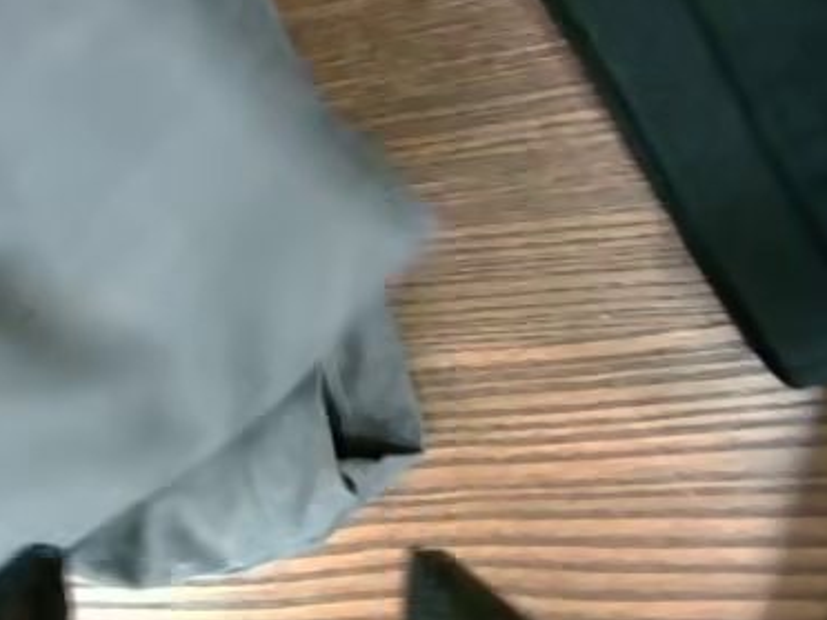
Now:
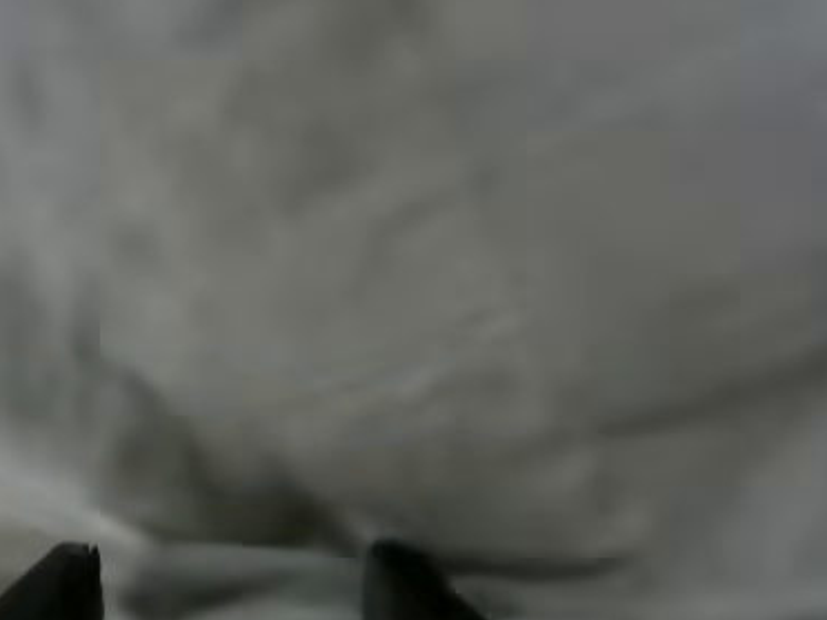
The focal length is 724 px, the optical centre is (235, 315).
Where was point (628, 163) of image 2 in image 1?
out of view
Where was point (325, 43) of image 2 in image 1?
out of view
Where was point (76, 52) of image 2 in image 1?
out of view
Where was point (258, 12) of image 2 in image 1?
out of view
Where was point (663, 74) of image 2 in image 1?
out of view
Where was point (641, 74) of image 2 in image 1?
out of view
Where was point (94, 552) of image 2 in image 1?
on the gripper
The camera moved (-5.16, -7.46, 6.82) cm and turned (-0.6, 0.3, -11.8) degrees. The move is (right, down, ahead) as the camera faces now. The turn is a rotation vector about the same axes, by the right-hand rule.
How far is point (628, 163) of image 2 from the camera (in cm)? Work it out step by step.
Match in image 1: out of view, so can't triangulate
Depth by eye ≈ 7.0 cm
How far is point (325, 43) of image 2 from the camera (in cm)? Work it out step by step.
Match in image 1: out of view, so can't triangulate
Depth by eye ≈ 7.4 cm
